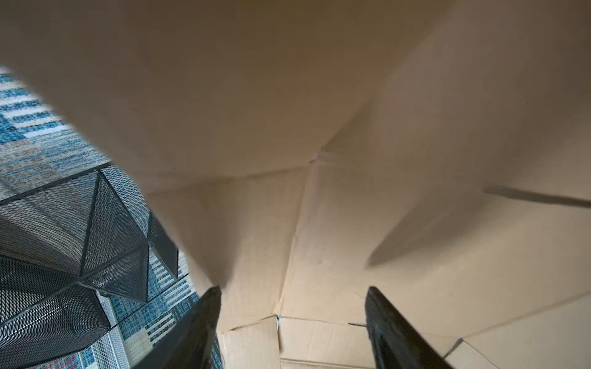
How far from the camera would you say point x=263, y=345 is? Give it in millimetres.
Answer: 153
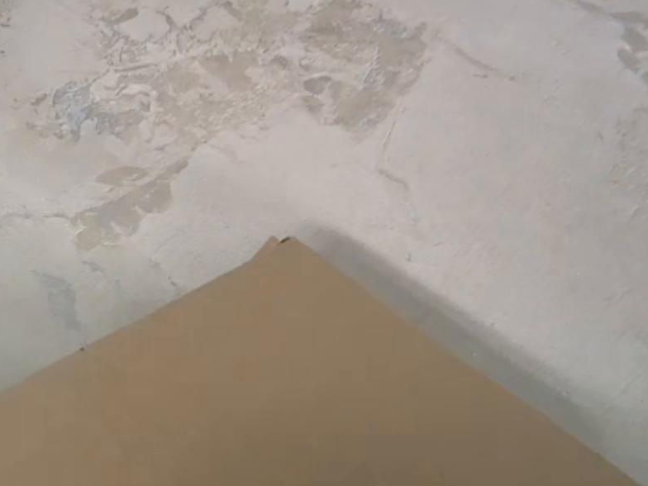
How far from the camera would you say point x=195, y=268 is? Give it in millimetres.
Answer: 272
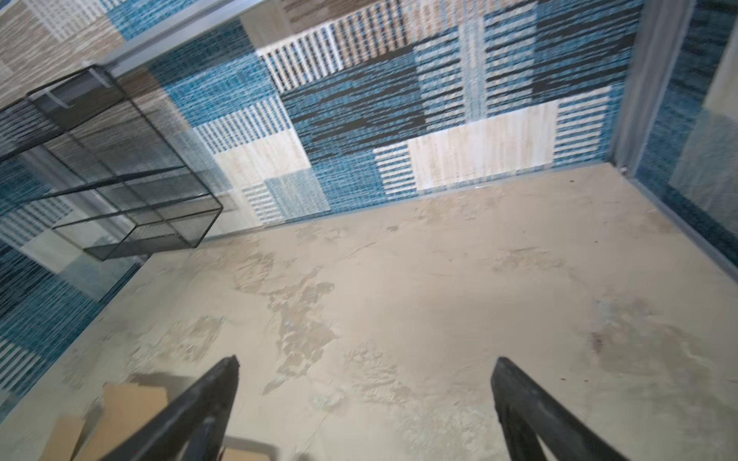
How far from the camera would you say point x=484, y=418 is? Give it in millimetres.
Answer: 257
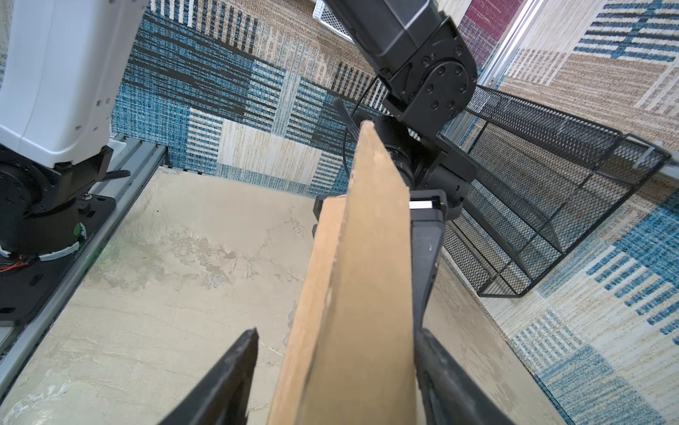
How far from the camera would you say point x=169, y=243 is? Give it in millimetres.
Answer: 370
